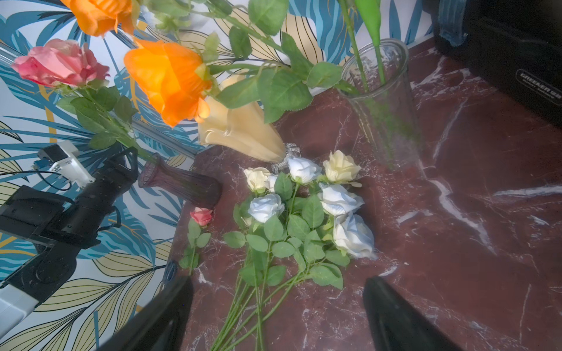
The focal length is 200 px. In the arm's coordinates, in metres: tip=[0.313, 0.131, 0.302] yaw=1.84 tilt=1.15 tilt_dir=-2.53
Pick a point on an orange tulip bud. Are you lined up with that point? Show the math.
Orange tulip bud: at (162, 65)
Going straight down, the gripper lands at: (393, 301)
Offset right in the picture: about -0.055 m
Offset up in the picture: about 0.131 m
Picture right, in the arm's axes = (cos(yaw), sin(yaw)) = (cos(1.84), sin(1.84)) = (-0.266, 0.964)
Picture up, in the arm's axes = (-sin(yaw), cos(yaw)) = (-0.964, -0.266)
Move = offset right * picture right + offset up * picture up = -0.055 * (-0.266, 0.964) + 0.131 * (-0.964, -0.266) = (-0.112, -0.088) m
Goal = tip + move = (0.313, 0.131) + (-0.112, -0.088) = (0.201, 0.043) m
Distance to move = sqrt((-0.112)^2 + (-0.088)^2) = 0.142 m
Lined up (within 0.02 m)? 0.142 >= 0.02, so no
